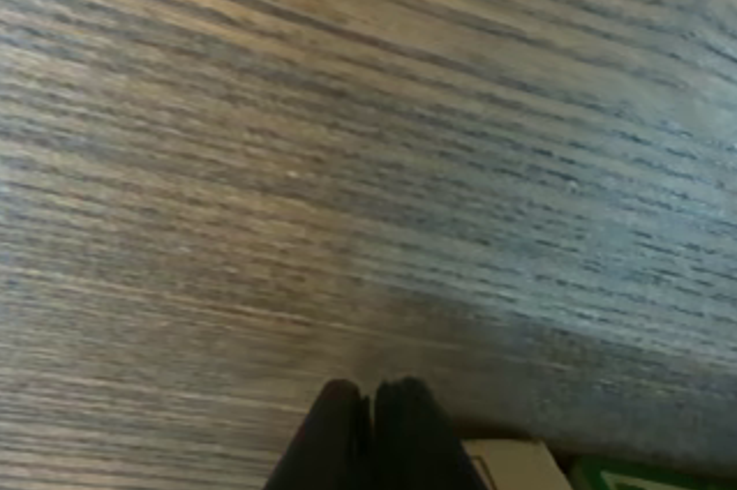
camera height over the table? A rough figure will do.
~91 mm
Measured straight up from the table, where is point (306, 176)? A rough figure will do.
~0 mm
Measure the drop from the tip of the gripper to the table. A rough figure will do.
~15 mm
